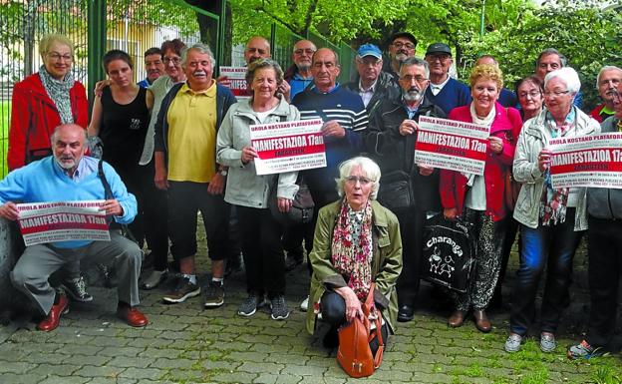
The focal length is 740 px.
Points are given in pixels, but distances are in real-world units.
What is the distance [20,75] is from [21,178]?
1010mm

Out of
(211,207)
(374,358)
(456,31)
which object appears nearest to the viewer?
(374,358)

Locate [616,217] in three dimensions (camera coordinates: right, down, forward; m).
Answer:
(2.13, 0.18, 5.16)

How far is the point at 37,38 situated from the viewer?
6.38m

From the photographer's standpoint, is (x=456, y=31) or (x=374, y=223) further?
(x=456, y=31)

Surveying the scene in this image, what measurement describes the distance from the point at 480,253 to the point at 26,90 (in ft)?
12.8

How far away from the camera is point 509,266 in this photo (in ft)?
27.1

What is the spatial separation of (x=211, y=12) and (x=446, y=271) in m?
5.74

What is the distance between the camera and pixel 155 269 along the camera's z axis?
721 cm

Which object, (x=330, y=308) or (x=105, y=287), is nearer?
(x=330, y=308)

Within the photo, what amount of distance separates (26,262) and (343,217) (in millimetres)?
2460

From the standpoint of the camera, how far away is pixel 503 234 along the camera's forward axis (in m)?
6.04

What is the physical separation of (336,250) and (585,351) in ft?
6.55

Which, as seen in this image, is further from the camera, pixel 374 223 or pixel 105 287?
pixel 105 287

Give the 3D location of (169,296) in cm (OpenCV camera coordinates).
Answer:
(-126, 93, 659)

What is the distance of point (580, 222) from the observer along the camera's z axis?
212 inches

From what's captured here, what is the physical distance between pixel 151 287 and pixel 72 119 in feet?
5.79

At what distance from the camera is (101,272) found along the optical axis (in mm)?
6797

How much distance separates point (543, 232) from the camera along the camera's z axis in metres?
5.57

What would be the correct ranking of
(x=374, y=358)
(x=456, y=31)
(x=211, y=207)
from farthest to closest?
(x=456, y=31)
(x=211, y=207)
(x=374, y=358)

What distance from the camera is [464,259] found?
6055 millimetres

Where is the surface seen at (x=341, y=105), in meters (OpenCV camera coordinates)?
(0.25, -0.72, 6.16)

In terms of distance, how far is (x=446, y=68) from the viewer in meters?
7.00
